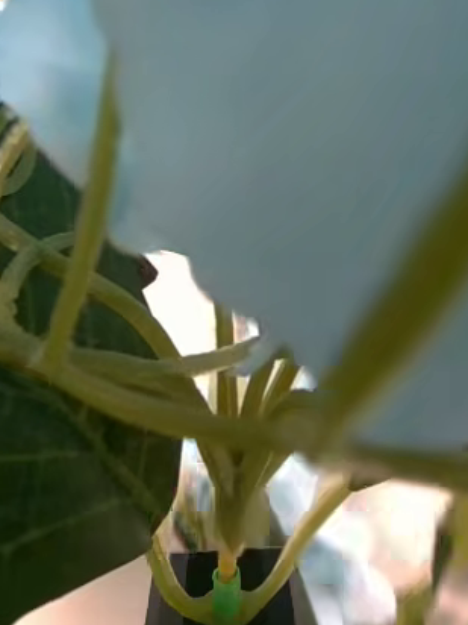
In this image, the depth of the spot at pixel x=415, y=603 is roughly 338 mm.
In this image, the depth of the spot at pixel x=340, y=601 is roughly 328 mm.
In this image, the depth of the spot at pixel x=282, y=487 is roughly 305 mm.
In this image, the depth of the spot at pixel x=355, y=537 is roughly 336 mm.
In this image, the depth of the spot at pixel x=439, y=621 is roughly 334 mm.
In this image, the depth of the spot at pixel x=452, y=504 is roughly 369 mm.
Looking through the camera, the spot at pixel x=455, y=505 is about 365 mm away.
